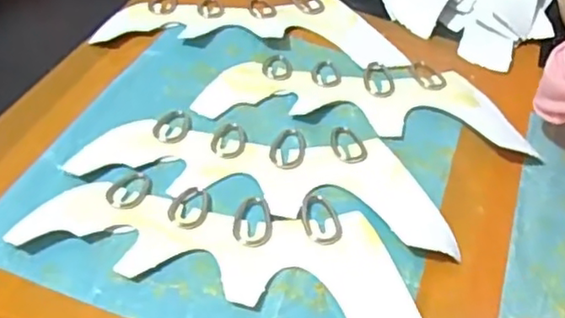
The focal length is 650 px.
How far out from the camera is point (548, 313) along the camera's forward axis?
32.5cm

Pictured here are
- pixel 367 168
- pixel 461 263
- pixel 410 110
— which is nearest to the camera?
pixel 461 263

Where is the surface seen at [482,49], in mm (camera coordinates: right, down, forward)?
(147, -80, 473)

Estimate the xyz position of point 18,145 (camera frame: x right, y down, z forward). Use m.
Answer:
(-0.153, -0.008, 0.384)

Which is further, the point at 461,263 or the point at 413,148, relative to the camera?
the point at 413,148

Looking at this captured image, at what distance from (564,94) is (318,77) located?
157 millimetres

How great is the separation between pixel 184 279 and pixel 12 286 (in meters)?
0.082

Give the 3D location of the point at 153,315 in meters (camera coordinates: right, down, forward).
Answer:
(-0.062, 0.075, 0.312)

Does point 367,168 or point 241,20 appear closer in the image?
point 367,168

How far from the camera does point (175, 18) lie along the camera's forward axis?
18.63 inches

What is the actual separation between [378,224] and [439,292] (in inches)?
1.91

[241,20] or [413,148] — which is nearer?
[413,148]

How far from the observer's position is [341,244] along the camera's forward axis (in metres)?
0.345

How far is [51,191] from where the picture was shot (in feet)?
1.182

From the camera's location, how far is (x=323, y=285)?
1.075 ft

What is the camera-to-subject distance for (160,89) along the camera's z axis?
42.3 centimetres

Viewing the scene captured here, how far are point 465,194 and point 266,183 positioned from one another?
0.117 metres

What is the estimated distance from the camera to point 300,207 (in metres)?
0.360

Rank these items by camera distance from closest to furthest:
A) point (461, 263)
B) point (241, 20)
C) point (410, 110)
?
1. point (461, 263)
2. point (410, 110)
3. point (241, 20)

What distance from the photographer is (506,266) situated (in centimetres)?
34.6

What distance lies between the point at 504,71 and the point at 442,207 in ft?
0.462

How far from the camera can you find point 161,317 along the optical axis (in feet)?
1.021

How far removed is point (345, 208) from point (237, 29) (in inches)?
6.85
